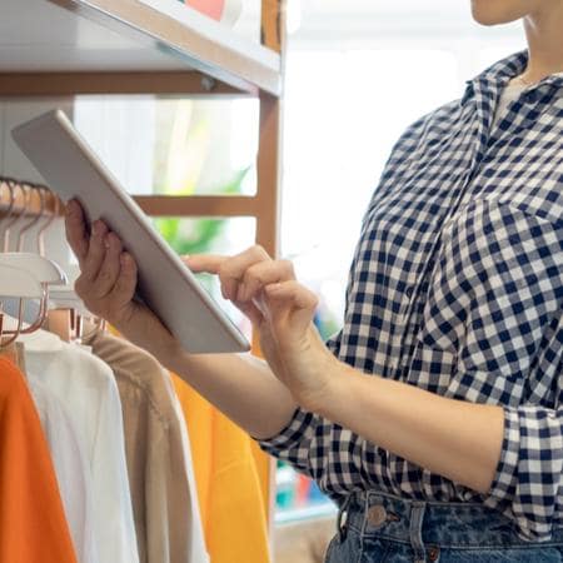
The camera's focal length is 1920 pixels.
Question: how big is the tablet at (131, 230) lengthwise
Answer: 0.24 meters

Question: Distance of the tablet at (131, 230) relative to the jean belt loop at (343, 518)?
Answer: 0.34 meters

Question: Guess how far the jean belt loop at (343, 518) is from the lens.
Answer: 1.69 meters

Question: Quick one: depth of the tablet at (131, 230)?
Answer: 1.53 meters

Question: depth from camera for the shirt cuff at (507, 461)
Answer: 1.55 meters

